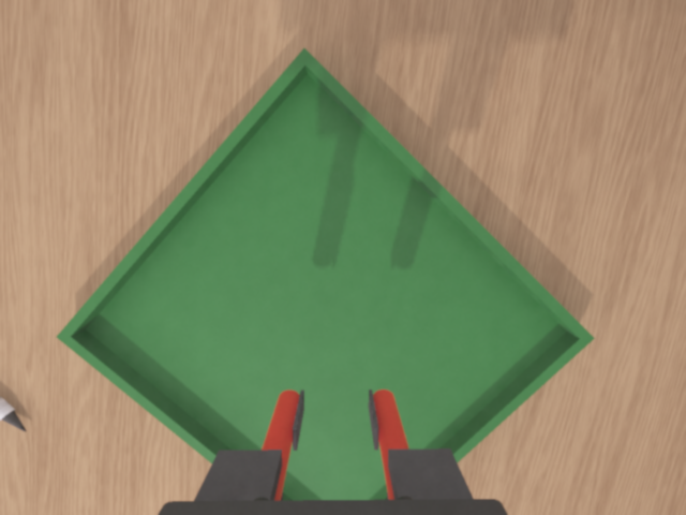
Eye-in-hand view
Where is the tray at <322, 298> left-right relative to the gripper fingers, and how far in meters? Format: JSON Count right as positive. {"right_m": -0.008}
gripper cam: up or down to line up with the tray at <322, 298>? Format: JSON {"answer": "up"}
Advance the TCP 0.05 m along its approach direction: would it remain short of the tray at <322, 298>? Format: JSON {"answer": false}
